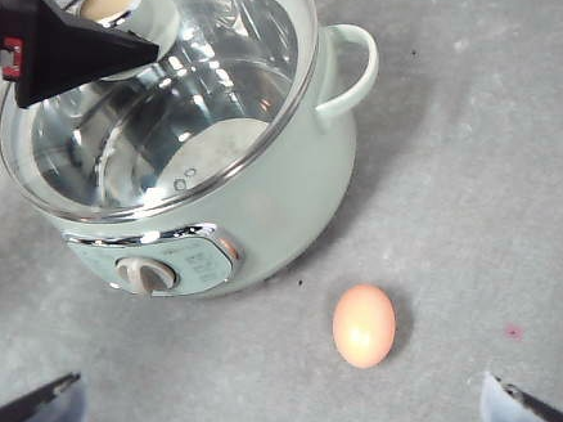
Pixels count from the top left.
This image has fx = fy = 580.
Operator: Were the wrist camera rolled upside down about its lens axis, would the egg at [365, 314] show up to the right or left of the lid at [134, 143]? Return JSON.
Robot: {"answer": "left"}
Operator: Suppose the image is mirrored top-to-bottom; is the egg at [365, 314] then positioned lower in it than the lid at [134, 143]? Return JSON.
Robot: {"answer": "no"}
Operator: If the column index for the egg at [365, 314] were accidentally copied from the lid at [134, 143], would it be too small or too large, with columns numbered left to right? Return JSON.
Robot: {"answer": "too small"}
